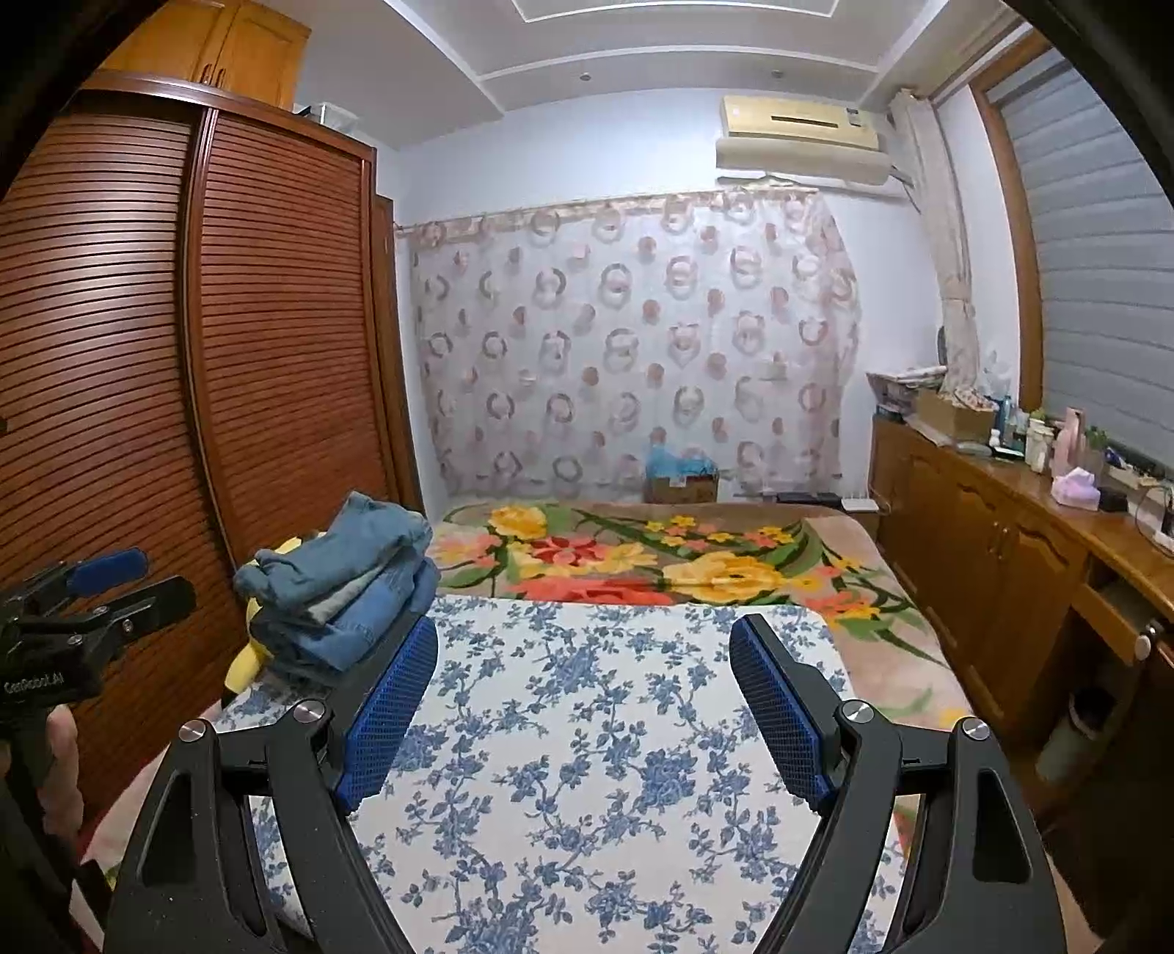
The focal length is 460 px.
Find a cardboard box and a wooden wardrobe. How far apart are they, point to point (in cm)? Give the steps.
Cardboard box: pixel (698, 488), depth ≈ 190.3 cm
Wooden wardrobe: pixel (202, 369), depth ≈ 66.8 cm
Offset across the image ≈ 129.5 cm
Depth offset = 190.3 − 66.8 = 123.5 cm
Straight-line distance = √(offset across the image² + depth offset²) = √(129.5² + 123.5²) = 178.9 cm
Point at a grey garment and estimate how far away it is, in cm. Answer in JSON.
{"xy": [368, 531], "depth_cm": 48.7}
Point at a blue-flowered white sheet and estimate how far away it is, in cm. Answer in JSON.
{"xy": [585, 787], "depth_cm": 29.9}
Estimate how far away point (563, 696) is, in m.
0.401
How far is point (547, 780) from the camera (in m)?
0.309
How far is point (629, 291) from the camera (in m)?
1.917
